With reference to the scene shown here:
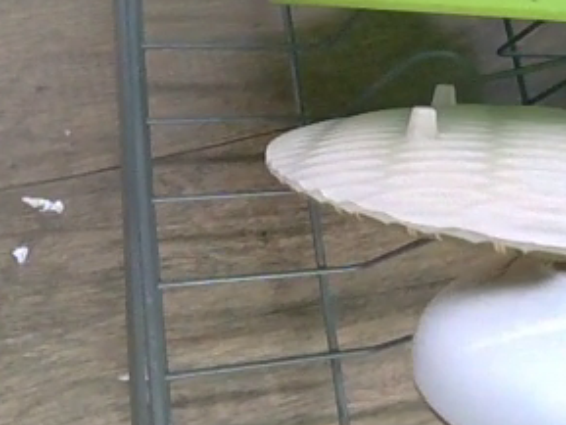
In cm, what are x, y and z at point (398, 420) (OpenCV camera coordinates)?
(4.5, 8.0, 30.9)

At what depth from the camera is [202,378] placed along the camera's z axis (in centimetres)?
29.1

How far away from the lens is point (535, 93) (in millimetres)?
362

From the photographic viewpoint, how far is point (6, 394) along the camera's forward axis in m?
0.270

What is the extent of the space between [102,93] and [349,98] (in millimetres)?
105

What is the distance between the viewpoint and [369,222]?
12.69 inches

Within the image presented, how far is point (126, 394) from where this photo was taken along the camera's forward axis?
0.282 metres

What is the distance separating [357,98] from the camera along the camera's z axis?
0.333 metres

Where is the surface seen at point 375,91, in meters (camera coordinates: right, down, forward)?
(0.041, -0.054, 0.336)

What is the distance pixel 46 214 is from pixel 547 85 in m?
0.238

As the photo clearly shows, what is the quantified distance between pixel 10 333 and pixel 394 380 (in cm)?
14.6

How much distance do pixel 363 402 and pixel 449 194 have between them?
0.442 ft

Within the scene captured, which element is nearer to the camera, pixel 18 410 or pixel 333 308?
pixel 18 410

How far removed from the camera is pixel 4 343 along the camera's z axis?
10.75 inches

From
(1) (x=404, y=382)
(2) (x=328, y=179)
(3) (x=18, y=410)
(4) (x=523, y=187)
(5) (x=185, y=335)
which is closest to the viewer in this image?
(4) (x=523, y=187)

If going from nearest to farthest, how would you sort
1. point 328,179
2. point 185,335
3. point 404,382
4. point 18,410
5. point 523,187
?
1. point 523,187
2. point 328,179
3. point 18,410
4. point 185,335
5. point 404,382

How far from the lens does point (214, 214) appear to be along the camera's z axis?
304 millimetres

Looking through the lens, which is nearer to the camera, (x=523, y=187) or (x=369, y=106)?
(x=523, y=187)

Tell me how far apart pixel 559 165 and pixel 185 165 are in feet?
0.502

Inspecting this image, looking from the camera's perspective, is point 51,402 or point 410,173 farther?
point 51,402

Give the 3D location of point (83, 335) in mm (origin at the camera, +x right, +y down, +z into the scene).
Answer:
(-71, 43, 281)

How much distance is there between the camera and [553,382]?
141 mm

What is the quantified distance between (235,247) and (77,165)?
68 millimetres
